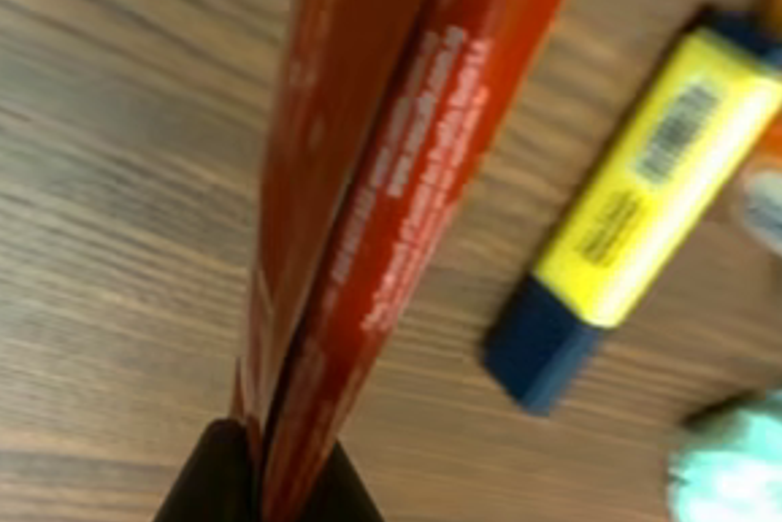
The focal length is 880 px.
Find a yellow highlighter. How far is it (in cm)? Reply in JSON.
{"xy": [726, 79], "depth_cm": 20.0}
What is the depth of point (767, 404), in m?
0.277
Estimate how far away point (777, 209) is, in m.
0.216
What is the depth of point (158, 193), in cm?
21.3
